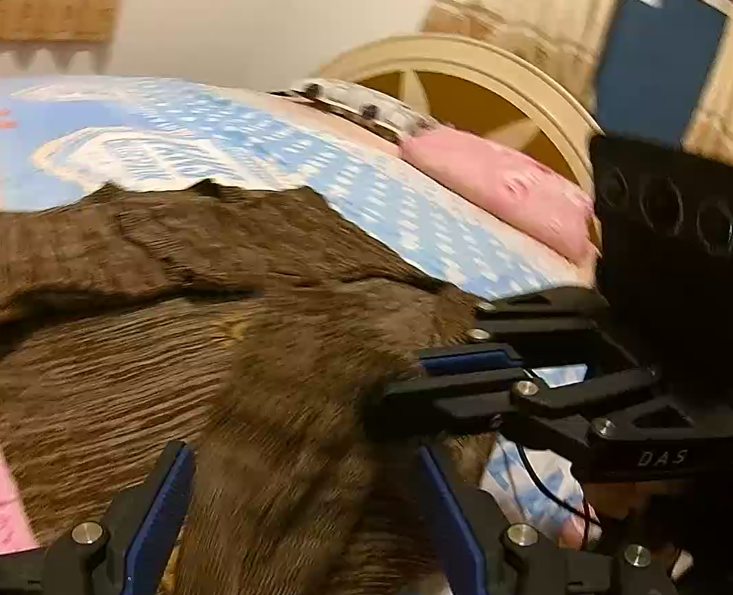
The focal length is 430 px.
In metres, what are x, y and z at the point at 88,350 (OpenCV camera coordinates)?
(-0.148, 0.026, 0.191)

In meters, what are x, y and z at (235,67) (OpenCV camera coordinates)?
(-0.714, -1.388, 2.169)

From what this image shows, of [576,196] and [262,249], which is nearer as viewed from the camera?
[262,249]

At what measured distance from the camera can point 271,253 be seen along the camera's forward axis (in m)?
0.352

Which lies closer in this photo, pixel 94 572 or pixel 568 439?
pixel 94 572

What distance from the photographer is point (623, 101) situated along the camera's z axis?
1.227 m

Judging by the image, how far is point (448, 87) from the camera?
1.572m

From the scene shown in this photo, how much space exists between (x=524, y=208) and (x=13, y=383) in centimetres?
104.1

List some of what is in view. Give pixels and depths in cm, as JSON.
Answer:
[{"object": "cream headboard", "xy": [470, 64], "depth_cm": 149.2}, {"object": "small brown knit sweater", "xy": [173, 361], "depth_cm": 21.4}, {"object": "pink pillow", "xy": [496, 182], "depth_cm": 101.2}]

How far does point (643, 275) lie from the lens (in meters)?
0.114

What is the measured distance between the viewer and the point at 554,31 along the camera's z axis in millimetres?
1277

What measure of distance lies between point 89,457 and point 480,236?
2.299 feet

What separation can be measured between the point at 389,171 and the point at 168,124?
0.474 meters

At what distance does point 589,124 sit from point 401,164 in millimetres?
797

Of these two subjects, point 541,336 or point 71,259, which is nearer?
point 541,336

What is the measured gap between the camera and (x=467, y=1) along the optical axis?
142.8 cm

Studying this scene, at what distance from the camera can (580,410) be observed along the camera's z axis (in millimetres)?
106

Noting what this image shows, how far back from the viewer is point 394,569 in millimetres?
149
